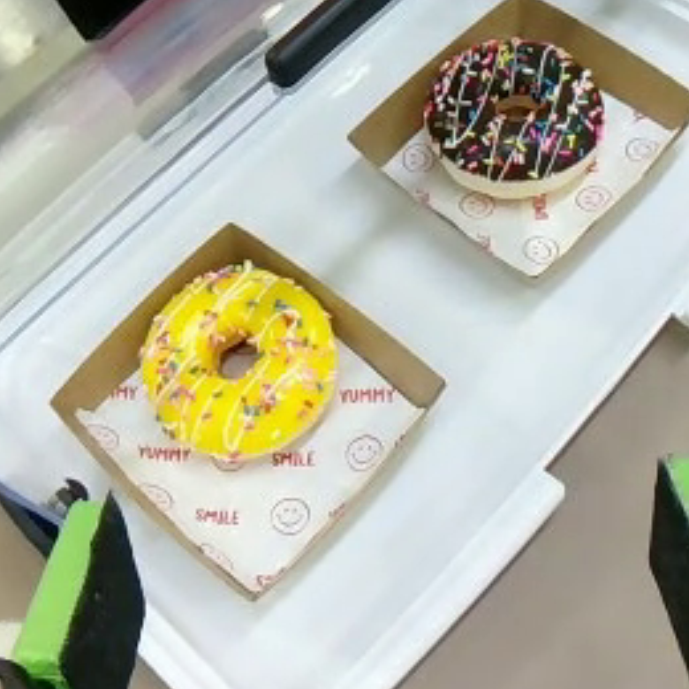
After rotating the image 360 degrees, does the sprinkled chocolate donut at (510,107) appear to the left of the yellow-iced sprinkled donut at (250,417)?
No
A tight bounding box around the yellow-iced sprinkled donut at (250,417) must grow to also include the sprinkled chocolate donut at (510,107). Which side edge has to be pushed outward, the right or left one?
Right
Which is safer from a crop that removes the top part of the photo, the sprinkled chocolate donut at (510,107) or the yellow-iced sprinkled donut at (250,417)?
The yellow-iced sprinkled donut
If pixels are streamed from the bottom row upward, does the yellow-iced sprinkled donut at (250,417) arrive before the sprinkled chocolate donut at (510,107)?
Yes
